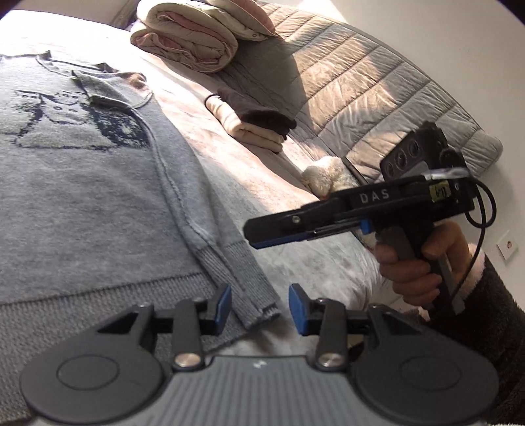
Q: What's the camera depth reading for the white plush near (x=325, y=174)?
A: 0.607 meters
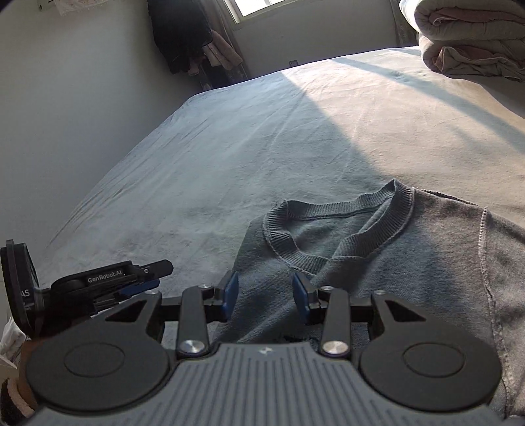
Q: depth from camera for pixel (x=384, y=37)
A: 1.442 meters
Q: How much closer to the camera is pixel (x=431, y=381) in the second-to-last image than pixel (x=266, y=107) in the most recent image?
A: 0.671 meters
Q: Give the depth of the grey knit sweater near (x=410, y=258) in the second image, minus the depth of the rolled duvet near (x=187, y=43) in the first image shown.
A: -0.611 meters
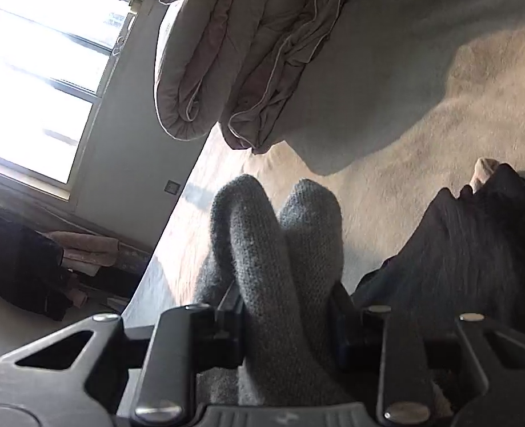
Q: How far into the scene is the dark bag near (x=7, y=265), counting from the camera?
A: 2.309 meters
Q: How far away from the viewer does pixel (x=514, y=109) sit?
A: 0.280 meters
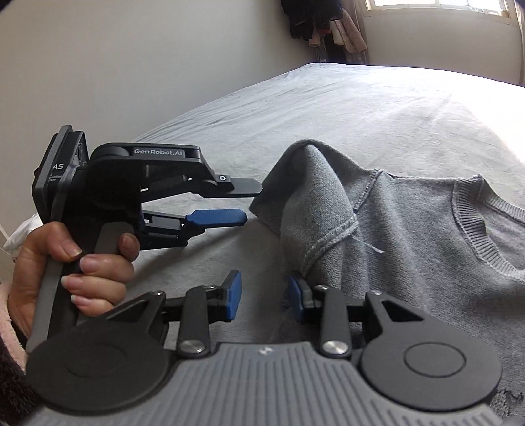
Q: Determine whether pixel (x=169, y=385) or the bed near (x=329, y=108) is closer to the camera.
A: Pixel (x=169, y=385)
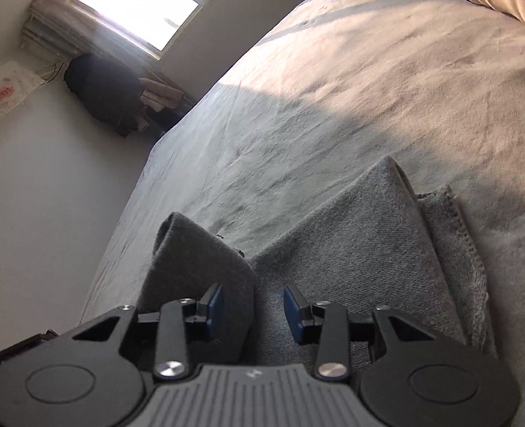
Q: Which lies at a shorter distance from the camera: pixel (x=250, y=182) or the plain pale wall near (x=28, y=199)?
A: Pixel (x=250, y=182)
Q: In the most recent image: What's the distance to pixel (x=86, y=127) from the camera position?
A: 2.025 meters
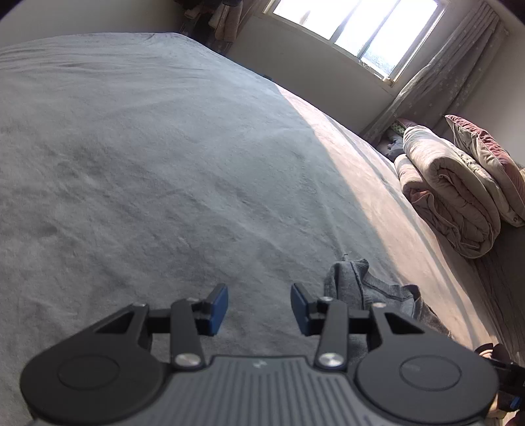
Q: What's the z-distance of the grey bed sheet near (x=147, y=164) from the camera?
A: 0.242 meters
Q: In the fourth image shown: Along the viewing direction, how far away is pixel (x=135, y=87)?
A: 1.232 meters
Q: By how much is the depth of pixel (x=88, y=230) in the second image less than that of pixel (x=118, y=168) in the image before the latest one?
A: 1.511 meters
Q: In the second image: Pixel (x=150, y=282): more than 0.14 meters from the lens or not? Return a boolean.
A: True
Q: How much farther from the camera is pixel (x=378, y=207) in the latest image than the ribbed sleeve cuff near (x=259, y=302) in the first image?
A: 0.319 meters
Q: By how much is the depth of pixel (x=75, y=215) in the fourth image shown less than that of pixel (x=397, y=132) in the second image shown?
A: 0.212 meters
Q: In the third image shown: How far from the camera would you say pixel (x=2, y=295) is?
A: 2.385 meters
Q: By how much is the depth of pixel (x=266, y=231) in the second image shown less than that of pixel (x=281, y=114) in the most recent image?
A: 0.395 meters
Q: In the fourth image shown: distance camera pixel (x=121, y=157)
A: 0.129 meters
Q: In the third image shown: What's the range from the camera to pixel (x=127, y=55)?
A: 2.214 meters
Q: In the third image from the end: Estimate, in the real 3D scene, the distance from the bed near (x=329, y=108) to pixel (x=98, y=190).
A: 0.428 meters
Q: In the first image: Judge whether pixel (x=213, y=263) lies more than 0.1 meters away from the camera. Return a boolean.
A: True
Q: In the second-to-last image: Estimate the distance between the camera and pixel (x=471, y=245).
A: 0.110 meters
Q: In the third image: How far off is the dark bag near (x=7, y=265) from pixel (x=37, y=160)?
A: 0.723 meters
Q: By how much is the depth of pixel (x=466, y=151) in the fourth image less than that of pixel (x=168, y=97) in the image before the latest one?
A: 2.078 meters
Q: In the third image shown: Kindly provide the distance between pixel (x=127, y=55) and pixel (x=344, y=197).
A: 2.111 meters
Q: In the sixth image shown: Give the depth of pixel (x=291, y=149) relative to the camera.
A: 0.476 meters
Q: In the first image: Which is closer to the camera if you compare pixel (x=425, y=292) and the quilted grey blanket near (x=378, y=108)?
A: Pixel (x=425, y=292)
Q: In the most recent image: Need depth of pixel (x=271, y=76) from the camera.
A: 1.933 meters
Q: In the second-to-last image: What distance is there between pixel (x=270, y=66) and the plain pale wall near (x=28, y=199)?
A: 1.858 meters
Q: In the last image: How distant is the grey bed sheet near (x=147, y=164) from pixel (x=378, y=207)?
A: 0.483 meters
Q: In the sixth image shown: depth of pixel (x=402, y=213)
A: 0.596 meters
